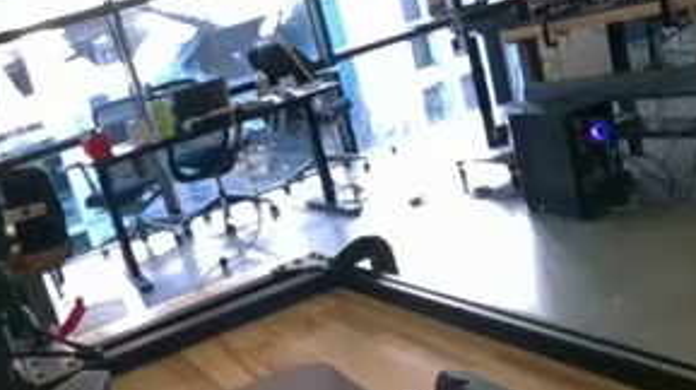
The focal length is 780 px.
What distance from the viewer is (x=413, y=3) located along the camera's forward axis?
15.265 feet

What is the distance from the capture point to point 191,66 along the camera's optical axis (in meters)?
4.19

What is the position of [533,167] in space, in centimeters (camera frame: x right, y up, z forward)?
(76.3, 10.7, 351.6)

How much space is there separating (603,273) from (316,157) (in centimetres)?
175.9

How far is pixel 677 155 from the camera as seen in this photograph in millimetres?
3726

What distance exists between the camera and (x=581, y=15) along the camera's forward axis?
3222 mm

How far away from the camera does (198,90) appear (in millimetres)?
3794

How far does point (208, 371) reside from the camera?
0.68m

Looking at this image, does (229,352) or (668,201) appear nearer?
(229,352)

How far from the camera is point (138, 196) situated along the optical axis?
3715 millimetres

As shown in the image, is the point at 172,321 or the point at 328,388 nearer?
the point at 328,388

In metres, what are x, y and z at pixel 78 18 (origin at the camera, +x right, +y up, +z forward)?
(-1.375, 0.906, 3.943)

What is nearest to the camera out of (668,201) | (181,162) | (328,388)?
(328,388)

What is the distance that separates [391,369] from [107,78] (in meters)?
3.71

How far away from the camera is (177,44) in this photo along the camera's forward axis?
4157 mm

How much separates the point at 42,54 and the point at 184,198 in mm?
1033

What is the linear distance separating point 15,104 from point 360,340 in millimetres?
3612

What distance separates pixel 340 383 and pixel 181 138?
3.39 m

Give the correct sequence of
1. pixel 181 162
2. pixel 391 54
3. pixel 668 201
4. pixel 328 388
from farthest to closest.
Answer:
1. pixel 391 54
2. pixel 181 162
3. pixel 668 201
4. pixel 328 388

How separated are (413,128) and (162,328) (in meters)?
3.92

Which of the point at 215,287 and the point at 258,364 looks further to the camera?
the point at 215,287

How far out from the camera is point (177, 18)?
4.16 m

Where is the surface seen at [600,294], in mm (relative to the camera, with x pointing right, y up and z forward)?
(781, -321, 2603)
